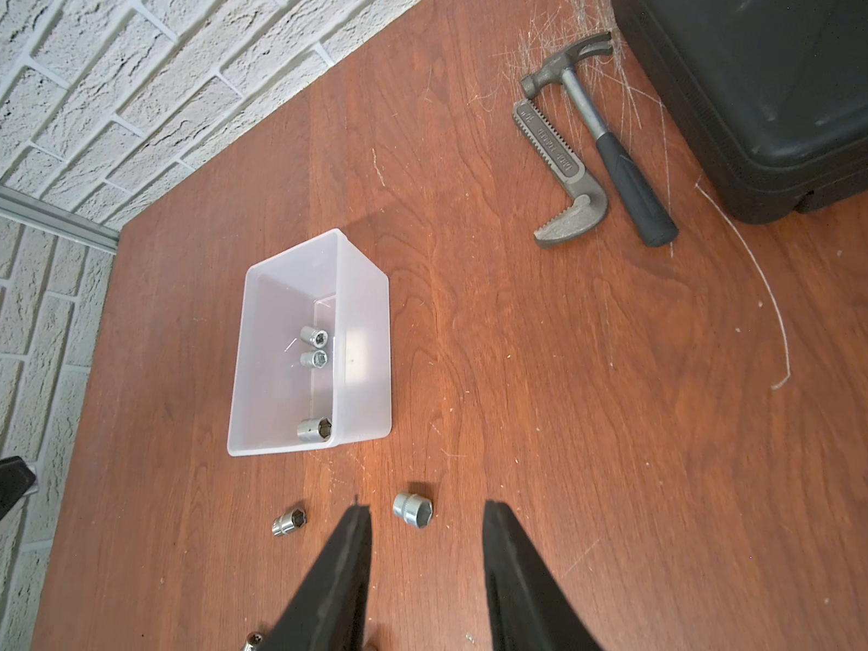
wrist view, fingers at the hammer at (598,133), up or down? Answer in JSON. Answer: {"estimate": "up"}
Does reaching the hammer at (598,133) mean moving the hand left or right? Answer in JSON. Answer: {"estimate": "right"}
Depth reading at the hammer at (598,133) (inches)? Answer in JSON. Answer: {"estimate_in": 9.6}
